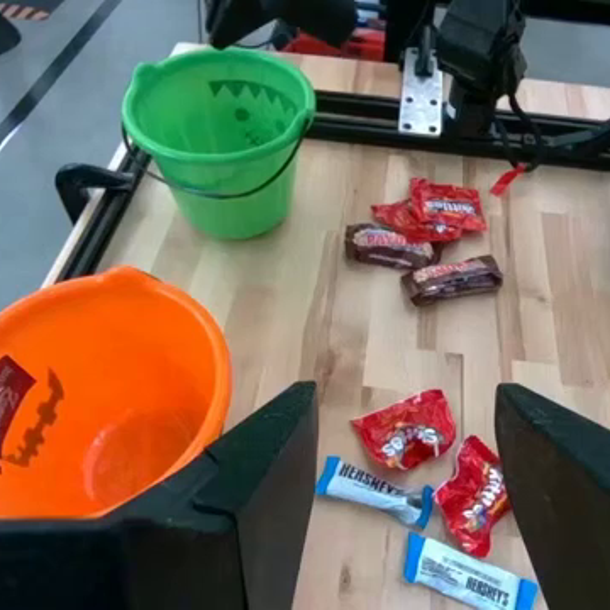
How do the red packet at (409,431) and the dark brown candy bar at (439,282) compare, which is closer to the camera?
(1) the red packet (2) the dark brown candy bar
1
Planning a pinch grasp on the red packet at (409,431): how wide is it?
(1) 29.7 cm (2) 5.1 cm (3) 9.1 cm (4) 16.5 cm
2
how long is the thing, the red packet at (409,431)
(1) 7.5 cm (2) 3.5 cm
1
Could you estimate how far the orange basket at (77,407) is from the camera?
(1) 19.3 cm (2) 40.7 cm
2
